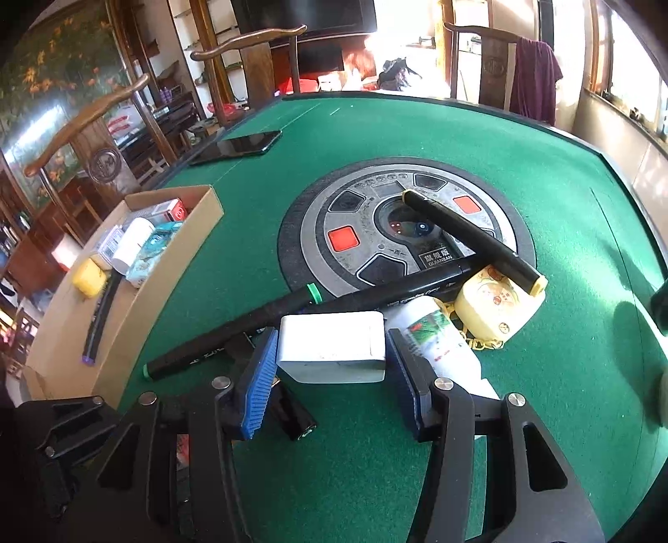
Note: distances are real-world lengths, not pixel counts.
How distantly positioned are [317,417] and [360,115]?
44.6cm

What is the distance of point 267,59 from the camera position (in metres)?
0.652

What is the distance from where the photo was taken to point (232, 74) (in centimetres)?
192.7

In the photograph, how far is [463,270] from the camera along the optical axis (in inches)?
6.15

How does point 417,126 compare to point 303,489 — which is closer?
point 303,489

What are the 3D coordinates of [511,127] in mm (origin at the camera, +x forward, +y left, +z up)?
(329, -333, 268)

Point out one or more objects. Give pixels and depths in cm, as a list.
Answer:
- yellow case (496, 305): 13.0 cm
- white block (332, 348): 10.1 cm
- white bottle (438, 338): 11.4 cm
- yellow cap (538, 285): 11.4 cm
- phone (242, 146): 35.3 cm

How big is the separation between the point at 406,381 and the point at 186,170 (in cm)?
45.0

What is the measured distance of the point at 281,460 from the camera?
4.50 inches

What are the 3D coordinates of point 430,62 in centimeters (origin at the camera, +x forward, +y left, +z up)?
(125.4, -70.1, 148.5)

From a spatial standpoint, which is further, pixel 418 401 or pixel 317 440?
pixel 317 440

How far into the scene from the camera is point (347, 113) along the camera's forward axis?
0.402 metres

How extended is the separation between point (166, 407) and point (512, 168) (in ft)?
1.242

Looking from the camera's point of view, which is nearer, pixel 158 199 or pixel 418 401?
pixel 418 401

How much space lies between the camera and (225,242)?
0.752ft

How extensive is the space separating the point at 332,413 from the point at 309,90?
236.5cm

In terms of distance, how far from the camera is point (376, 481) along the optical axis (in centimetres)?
10.1

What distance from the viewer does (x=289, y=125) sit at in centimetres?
40.0
